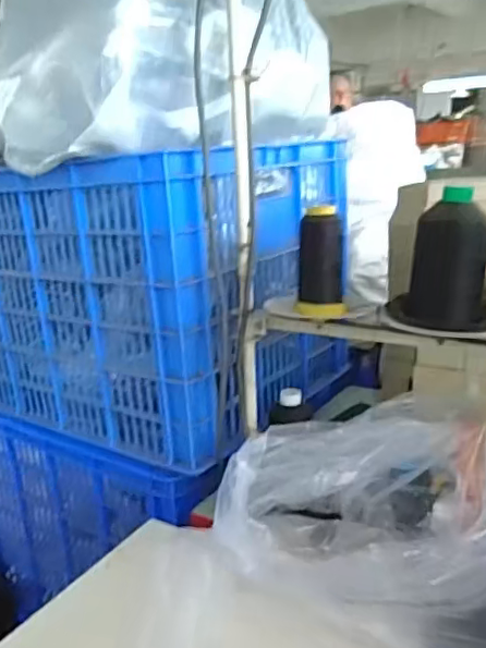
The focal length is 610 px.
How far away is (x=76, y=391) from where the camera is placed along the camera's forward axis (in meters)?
0.947

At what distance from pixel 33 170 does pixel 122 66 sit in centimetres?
20.1

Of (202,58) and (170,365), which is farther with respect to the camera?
(170,365)

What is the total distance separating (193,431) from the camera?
80.7 cm

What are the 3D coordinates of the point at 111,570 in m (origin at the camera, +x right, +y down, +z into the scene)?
(-0.154, 0.288, 0.702)

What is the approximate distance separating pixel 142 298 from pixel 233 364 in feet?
0.487

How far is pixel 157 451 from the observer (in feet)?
2.822

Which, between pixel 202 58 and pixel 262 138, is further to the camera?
pixel 262 138

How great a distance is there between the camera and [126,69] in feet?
2.131

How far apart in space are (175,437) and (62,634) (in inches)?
11.22

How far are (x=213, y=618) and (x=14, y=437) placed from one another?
657 millimetres

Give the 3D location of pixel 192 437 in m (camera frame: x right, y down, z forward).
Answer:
(-0.068, 0.151, 0.806)

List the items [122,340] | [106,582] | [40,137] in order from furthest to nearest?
[122,340] → [40,137] → [106,582]

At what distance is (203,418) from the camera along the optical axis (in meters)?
0.812

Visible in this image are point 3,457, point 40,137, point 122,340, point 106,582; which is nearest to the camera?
point 106,582

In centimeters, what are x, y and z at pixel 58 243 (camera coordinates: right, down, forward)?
(-26.7, -11.7, 86.4)

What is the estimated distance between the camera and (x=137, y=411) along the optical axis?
868 millimetres

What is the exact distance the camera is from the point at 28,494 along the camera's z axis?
3.729 ft

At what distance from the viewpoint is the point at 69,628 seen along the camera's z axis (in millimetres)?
605

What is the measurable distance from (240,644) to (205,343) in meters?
0.363

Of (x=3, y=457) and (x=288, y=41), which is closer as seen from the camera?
(x=288, y=41)

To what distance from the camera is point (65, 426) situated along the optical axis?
0.975m

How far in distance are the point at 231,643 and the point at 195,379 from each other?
0.331 meters
